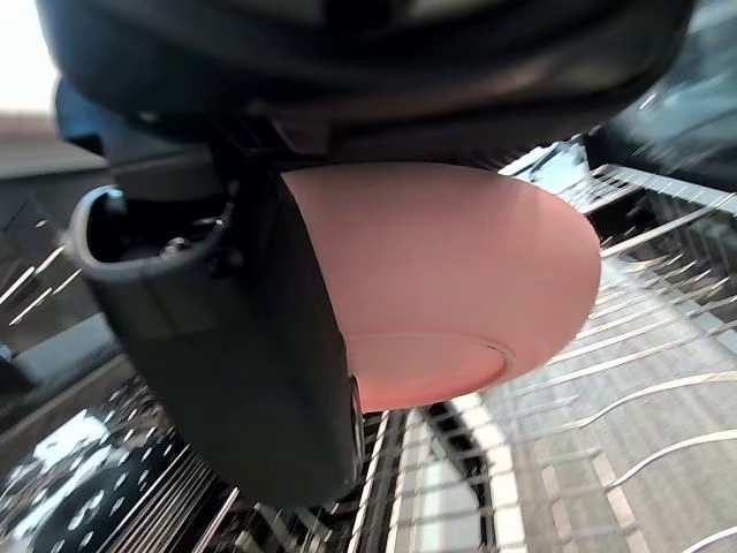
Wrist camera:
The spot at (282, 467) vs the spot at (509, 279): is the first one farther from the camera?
No.
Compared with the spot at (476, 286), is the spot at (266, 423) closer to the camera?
Yes.
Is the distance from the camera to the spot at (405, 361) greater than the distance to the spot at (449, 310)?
Yes.
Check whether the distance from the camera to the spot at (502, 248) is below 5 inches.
Yes.
